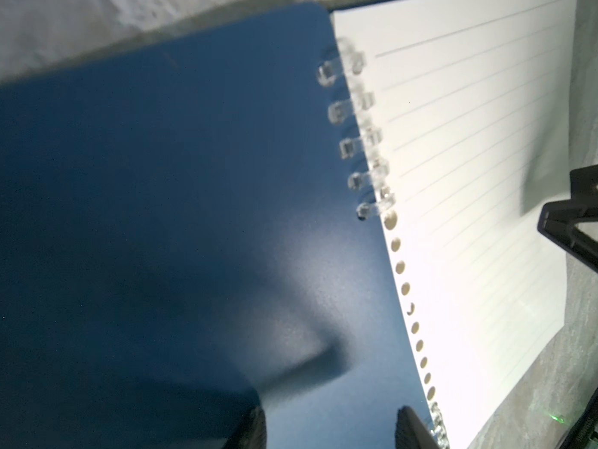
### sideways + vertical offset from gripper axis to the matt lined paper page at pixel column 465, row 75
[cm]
5.4 cm to the right / 9.5 cm up

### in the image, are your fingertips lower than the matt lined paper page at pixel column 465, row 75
yes

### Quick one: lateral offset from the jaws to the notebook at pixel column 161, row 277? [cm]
4.4 cm to the left

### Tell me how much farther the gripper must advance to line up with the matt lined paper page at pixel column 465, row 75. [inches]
2.8 in

